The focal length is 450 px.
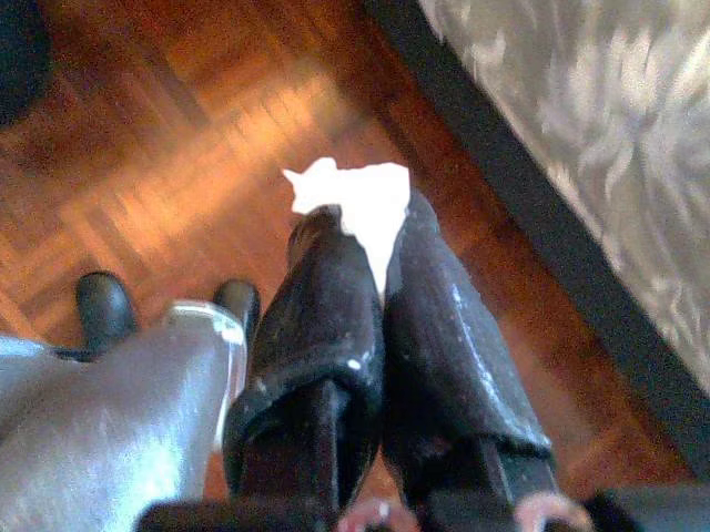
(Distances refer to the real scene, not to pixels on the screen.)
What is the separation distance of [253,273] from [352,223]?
0.602m

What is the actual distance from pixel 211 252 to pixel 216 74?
0.257 metres

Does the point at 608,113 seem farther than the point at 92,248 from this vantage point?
No

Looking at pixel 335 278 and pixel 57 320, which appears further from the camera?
pixel 57 320

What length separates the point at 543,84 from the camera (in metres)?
0.446

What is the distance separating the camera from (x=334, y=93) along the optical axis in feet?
2.181

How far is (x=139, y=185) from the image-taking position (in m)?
0.636

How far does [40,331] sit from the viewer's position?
0.624 meters

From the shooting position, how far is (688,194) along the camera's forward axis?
1.265 feet

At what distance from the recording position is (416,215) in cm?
7.3

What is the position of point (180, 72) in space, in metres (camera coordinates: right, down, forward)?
(-0.243, -0.271, 0.635)

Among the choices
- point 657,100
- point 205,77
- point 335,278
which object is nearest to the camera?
point 335,278

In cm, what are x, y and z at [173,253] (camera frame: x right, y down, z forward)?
(-25.5, -1.3, 64.2)

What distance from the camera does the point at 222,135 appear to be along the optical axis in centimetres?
64.9

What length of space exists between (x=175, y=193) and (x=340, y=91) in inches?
11.18

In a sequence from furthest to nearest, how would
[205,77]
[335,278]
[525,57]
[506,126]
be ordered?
[205,77] → [506,126] → [525,57] → [335,278]

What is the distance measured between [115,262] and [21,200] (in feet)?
0.497

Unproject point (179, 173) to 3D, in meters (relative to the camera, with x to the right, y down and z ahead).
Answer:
(-0.247, -0.128, 0.642)

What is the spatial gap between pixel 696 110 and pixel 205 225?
570mm

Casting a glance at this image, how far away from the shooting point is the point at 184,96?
636mm

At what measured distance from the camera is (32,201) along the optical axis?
0.622 metres

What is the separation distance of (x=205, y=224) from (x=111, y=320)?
179mm

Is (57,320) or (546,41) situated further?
(57,320)
